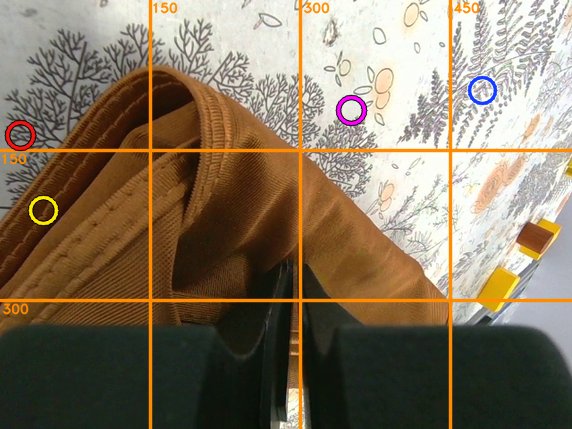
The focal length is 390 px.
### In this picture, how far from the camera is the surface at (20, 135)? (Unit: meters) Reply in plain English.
The distance from the camera to the surface at (20, 135) is 0.078 metres.

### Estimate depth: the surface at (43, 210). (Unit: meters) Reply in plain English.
The photo places the surface at (43, 210) at a depth of 0.084 metres.

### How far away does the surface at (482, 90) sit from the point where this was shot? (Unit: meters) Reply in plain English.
From where the picture was taken, the surface at (482, 90) is about 0.203 metres away.

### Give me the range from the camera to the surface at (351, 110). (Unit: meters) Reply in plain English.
The distance between the lens and the surface at (351, 110) is 0.141 metres.

